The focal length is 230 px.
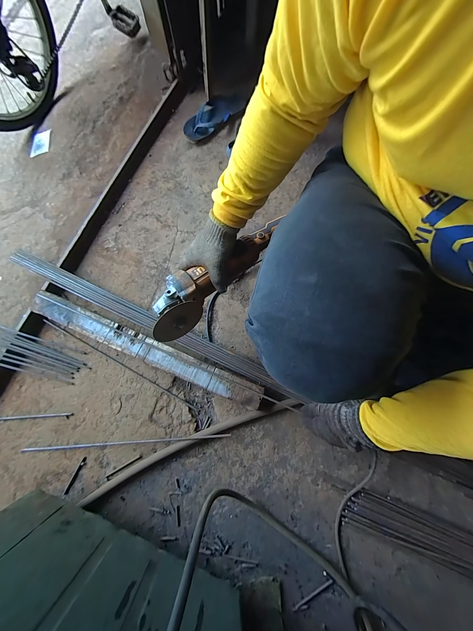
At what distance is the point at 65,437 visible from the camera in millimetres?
567

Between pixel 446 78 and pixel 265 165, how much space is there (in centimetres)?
23.3

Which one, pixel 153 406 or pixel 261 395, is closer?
pixel 261 395

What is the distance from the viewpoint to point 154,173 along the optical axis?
0.721 metres

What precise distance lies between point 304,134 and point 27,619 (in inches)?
28.76

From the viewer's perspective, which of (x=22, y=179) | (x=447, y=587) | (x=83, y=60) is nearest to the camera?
(x=447, y=587)

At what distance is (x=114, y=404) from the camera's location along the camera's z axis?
58.4cm

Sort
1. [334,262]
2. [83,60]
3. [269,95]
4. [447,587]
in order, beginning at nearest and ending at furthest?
[334,262]
[269,95]
[447,587]
[83,60]

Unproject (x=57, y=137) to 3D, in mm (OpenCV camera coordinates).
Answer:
(-633, -630, 816)

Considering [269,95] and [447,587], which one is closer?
[269,95]

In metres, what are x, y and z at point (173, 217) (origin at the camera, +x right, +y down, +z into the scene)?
(-0.187, -0.290, 0.686)

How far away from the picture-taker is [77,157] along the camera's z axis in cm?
76.8

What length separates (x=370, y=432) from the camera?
37.8 cm

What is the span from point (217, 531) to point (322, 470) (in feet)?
0.897

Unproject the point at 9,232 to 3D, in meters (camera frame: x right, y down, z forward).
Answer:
(-0.708, -0.257, 0.720)

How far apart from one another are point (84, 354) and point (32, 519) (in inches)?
12.98

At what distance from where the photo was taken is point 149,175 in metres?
0.720

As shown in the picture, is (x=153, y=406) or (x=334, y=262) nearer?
(x=334, y=262)

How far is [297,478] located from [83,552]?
43.3cm

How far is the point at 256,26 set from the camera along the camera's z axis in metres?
0.795

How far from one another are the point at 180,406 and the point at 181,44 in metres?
1.092

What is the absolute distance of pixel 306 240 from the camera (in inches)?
8.20

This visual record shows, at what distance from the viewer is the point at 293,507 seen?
0.528 metres
